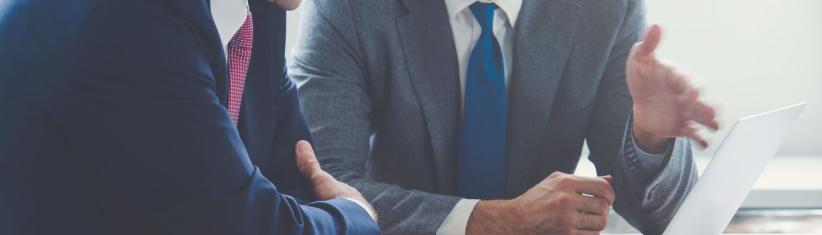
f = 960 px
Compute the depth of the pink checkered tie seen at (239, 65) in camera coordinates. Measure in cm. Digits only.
192.3

